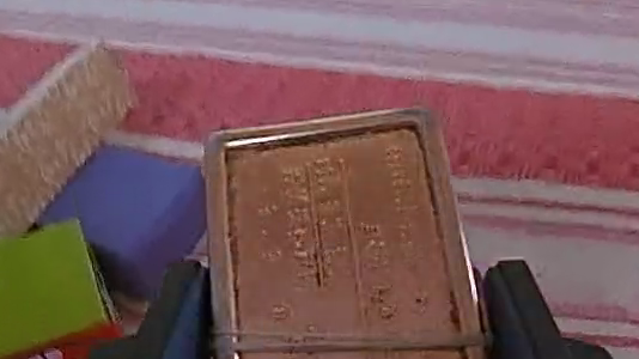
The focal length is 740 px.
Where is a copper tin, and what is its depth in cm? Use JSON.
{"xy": [354, 344], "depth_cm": 10.6}
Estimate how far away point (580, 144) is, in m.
0.23
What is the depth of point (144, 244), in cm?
19.1
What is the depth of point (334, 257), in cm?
11.5
